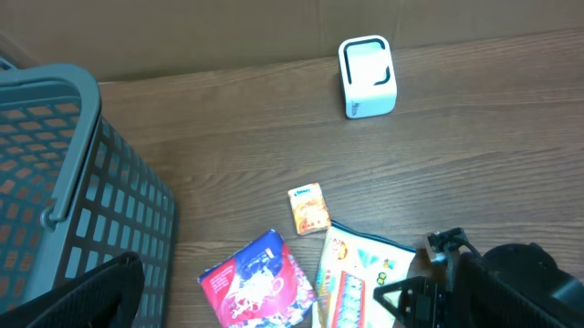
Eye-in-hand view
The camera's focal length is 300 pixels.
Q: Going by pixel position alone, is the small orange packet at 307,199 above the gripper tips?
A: yes
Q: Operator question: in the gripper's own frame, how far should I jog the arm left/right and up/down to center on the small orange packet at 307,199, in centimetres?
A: 2.2 right / 18.7 down
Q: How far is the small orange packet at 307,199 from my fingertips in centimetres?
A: 38.0
